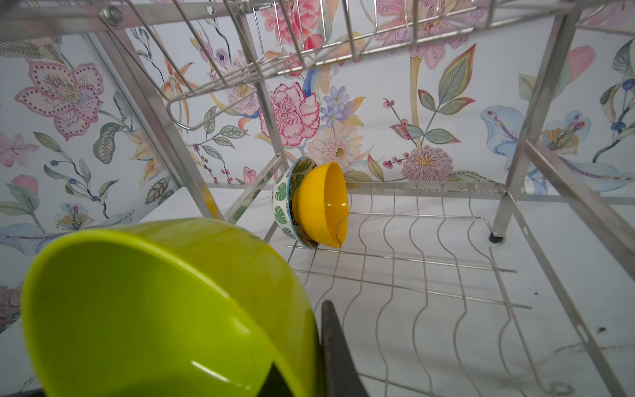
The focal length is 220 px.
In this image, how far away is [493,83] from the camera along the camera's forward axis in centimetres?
34.9

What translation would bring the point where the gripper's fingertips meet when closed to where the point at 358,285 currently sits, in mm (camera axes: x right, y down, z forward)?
(72, 78, 221)

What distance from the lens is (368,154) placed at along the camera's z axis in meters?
0.484

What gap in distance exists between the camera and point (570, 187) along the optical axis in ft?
0.575

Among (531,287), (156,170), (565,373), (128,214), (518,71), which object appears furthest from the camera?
(156,170)

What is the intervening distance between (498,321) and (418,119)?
12.17 inches

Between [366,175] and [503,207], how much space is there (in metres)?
0.256

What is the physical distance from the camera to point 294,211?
0.278 meters

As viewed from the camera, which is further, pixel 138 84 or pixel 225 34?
pixel 225 34

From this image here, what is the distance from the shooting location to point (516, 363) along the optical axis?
0.216 metres

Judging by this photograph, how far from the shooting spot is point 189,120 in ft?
2.022

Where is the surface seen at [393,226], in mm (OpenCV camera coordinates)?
(147, 62, 387)

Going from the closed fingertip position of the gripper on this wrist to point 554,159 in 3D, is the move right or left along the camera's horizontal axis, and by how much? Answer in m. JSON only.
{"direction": "right", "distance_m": 0.226}

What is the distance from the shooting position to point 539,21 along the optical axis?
11.70 inches

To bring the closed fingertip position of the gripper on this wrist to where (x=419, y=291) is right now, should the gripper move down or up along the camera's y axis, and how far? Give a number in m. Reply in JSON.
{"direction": "down", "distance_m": 0.076}

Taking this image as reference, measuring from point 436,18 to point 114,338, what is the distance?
0.466 m

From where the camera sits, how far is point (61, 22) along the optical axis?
4.57 inches

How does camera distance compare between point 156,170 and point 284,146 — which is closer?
point 284,146

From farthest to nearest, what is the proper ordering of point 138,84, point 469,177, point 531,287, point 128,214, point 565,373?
point 128,214, point 469,177, point 531,287, point 565,373, point 138,84

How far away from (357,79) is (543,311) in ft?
1.303

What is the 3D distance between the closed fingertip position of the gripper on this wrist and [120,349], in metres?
0.085

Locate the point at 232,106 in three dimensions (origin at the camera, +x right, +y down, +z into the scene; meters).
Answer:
(-0.186, -0.188, 0.543)

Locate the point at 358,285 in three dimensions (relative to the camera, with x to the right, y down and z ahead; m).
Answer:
(0.070, 0.129, 0.315)

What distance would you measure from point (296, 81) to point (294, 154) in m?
0.160

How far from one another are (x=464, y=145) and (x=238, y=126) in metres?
0.501

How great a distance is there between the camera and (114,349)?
0.320 feet

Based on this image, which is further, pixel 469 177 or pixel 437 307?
pixel 469 177
